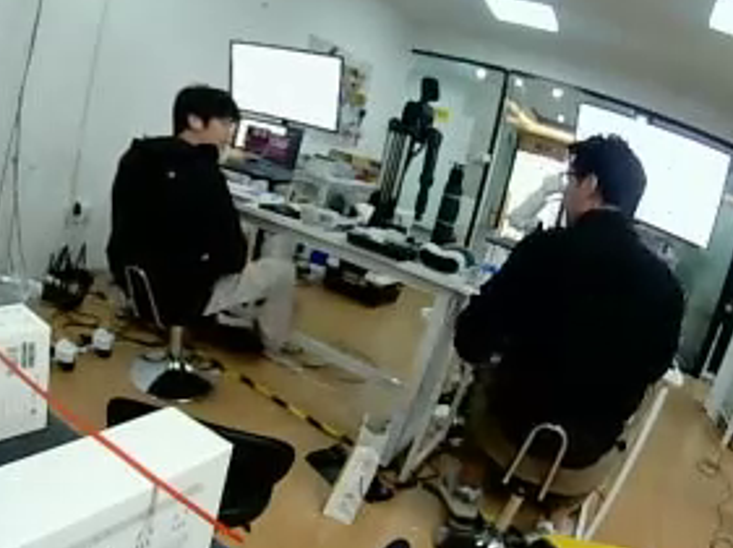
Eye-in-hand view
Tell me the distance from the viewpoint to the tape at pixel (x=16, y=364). 0.40 meters.
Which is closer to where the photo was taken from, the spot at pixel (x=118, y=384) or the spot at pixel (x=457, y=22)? The spot at pixel (x=118, y=384).
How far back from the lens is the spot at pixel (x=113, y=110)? 2.78 meters.
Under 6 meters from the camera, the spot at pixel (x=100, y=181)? Yes.
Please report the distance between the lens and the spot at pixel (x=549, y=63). 5.53 meters.
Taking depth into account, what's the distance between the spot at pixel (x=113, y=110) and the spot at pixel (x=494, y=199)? 4.24 meters.
